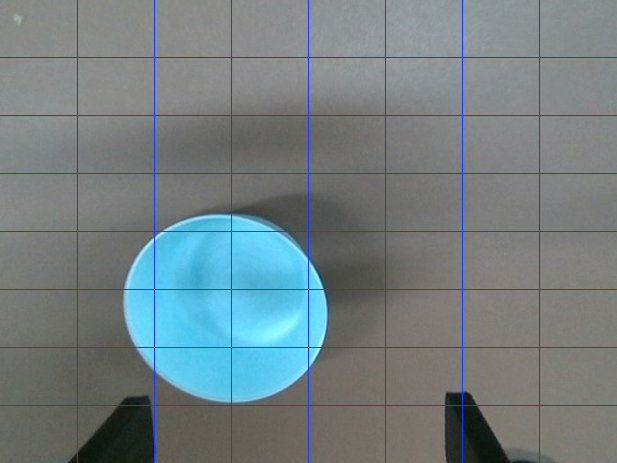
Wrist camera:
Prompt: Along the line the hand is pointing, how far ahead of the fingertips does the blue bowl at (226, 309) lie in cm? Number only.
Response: 17.6

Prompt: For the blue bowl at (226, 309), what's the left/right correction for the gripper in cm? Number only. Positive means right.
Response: -6.0

